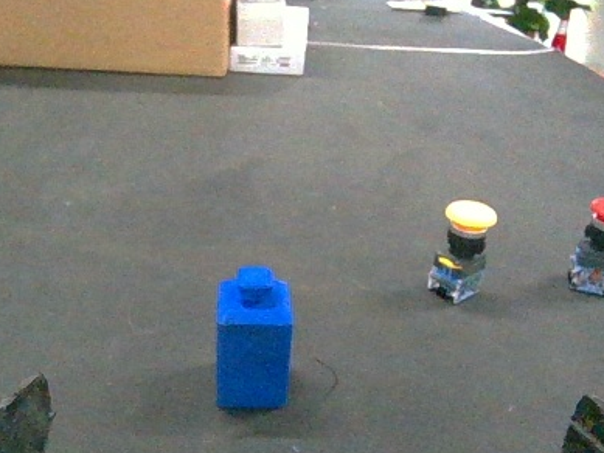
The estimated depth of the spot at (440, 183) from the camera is 0.781m.
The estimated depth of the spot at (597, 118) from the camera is 1.077m.
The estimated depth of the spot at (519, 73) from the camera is 1.344m.
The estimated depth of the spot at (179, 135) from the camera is 0.870m.
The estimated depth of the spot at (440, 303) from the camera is 0.527m.
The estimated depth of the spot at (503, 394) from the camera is 0.434m.
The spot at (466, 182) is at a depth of 0.793m.
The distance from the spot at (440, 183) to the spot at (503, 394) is 0.386m.
